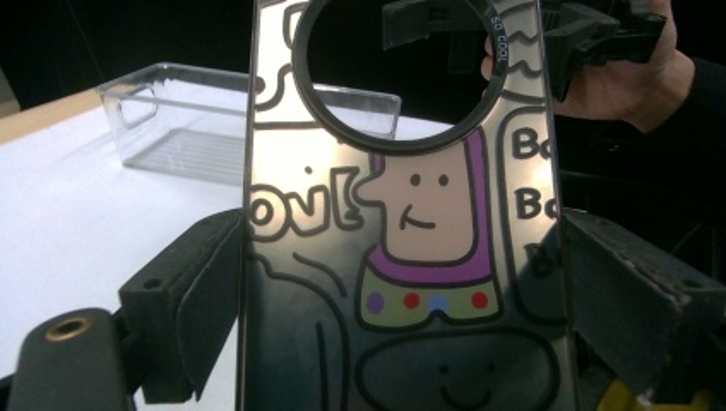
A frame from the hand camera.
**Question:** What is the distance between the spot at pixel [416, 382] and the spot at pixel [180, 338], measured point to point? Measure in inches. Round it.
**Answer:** I get 2 inches.

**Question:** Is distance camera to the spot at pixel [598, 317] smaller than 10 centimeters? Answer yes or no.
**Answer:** yes

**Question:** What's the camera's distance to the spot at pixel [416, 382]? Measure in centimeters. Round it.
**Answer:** Somewhere near 8 centimeters.

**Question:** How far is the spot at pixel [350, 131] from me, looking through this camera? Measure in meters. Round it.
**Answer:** Roughly 0.09 meters.

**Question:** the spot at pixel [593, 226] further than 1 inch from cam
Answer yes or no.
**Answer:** yes

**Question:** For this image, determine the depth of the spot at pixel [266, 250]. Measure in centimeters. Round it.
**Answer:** It's about 8 centimeters away.

